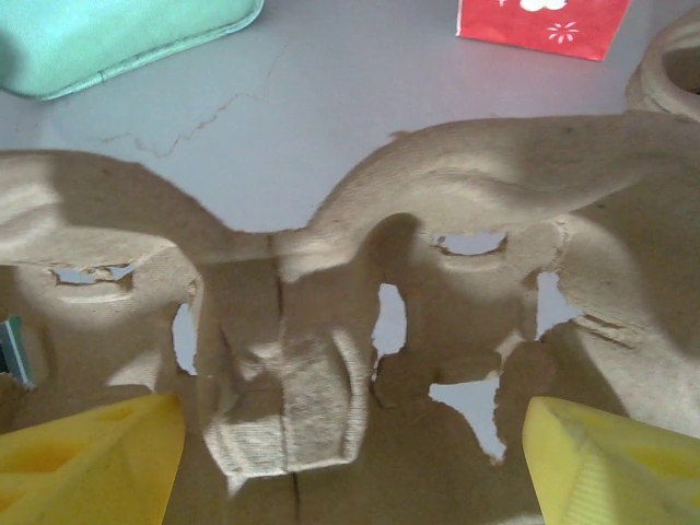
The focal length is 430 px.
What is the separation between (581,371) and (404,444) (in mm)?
44

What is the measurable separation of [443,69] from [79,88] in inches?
12.94

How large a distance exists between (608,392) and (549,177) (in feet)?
0.164

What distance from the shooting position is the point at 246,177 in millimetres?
329

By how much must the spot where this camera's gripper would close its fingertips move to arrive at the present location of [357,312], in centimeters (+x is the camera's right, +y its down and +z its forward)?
(0.1, -2.4, -0.7)

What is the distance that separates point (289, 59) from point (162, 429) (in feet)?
1.145

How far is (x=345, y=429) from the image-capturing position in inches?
3.45

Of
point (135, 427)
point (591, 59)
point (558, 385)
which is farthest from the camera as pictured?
point (591, 59)

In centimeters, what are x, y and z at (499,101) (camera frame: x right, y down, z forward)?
(11.1, -11.8, 31.3)

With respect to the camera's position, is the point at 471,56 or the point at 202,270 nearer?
the point at 202,270

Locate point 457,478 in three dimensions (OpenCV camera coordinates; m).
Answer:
(0.025, 0.049, 0.096)

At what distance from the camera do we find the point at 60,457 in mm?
72

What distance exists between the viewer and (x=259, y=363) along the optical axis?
0.279 feet

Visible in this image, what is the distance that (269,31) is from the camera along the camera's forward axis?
0.383 metres

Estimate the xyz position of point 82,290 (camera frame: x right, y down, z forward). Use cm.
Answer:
(-6.6, 0.7, 10.7)

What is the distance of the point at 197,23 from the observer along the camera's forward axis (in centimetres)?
36.5

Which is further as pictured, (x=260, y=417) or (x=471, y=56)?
(x=471, y=56)

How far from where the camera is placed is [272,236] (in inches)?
3.15

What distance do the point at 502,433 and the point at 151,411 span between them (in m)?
0.078

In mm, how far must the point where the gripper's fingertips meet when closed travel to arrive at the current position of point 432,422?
22

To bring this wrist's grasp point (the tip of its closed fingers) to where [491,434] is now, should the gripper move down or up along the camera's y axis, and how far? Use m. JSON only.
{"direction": "down", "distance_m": 0.062}

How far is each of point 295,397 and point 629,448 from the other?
2.30 inches

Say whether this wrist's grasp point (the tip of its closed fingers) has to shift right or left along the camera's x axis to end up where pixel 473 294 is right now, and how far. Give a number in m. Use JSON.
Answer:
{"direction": "right", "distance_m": 0.029}

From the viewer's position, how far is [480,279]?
102 millimetres

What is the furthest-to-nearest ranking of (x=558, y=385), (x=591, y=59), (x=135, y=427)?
(x=591, y=59)
(x=558, y=385)
(x=135, y=427)

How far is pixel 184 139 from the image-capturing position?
1.163 feet

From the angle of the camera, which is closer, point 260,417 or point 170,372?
point 260,417
